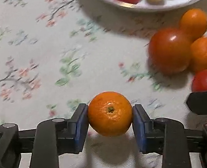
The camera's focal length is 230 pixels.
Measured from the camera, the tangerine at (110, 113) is 14.2 cm away.
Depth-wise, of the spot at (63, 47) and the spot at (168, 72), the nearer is the spot at (168, 72).
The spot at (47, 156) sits 7.7 cm from the camera.
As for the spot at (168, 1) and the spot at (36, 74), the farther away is the spot at (168, 1).
